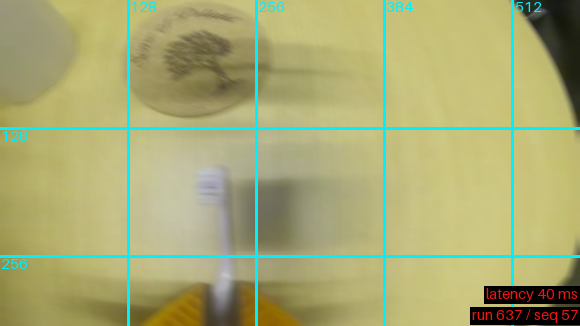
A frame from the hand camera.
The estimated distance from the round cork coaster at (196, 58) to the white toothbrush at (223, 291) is 15.2 cm.
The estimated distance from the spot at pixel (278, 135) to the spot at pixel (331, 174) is 4.0 cm.
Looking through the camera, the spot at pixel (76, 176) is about 13.2 cm away.
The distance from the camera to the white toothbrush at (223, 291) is 13.3 cm.
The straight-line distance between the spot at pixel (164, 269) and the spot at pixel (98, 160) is 8.1 cm.
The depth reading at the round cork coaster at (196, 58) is 15.8 cm.
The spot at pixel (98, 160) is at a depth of 13.7 cm.
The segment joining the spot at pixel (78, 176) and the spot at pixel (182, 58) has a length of 10.2 cm.
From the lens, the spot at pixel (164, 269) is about 13.5 cm away.
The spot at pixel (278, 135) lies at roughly 16.3 cm from the camera.
